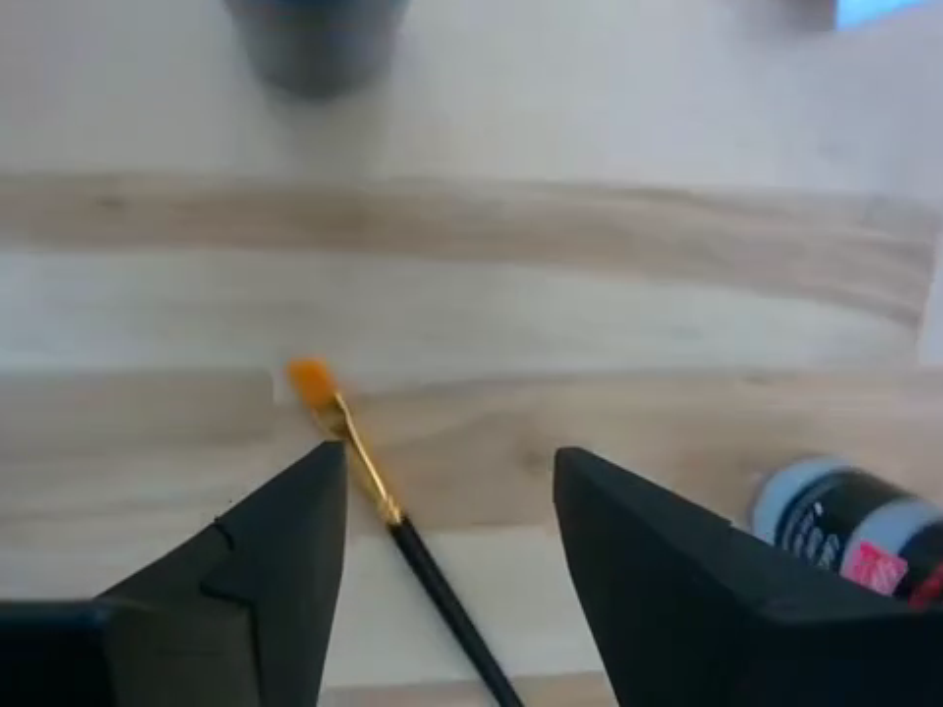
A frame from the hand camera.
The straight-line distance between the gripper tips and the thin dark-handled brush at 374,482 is 5 centimetres.
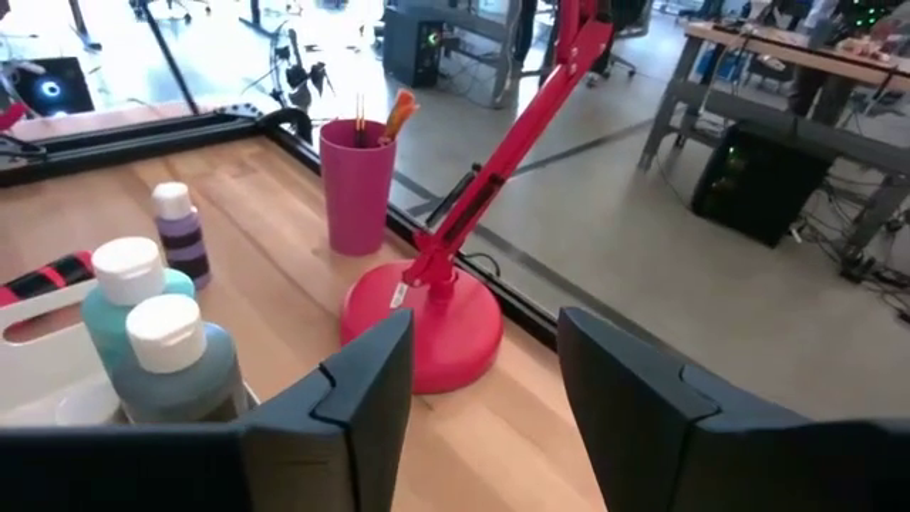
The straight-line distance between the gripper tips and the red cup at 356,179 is 37 centimetres.
